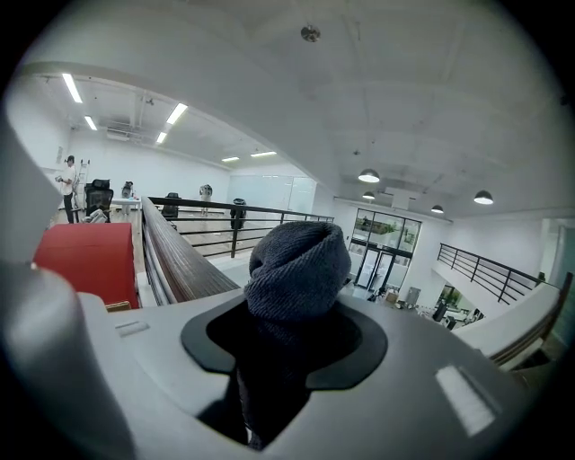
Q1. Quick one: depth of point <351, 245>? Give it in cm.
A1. 655.2cm

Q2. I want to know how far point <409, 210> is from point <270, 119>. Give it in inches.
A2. 261.4in

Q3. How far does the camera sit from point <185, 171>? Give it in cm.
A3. 508.1cm

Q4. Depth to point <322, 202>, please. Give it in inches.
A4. 209.8in

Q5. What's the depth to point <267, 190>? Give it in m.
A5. 5.502m

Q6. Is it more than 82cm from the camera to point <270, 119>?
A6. Yes

